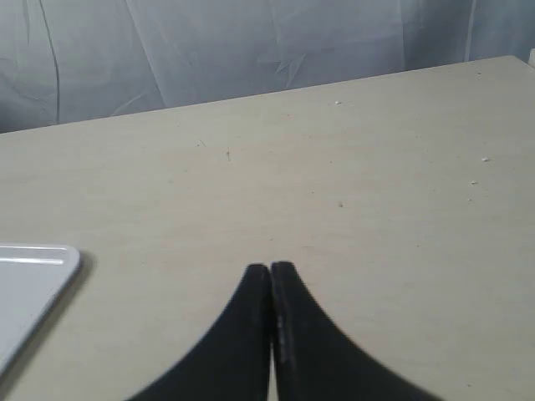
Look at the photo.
- jaw tips to the tray near (33,280) forward along the gripper's pointing direction: 24.0 cm.
- the tray near (33,280) left-right offset from the fingertips: Left 22.0 cm.
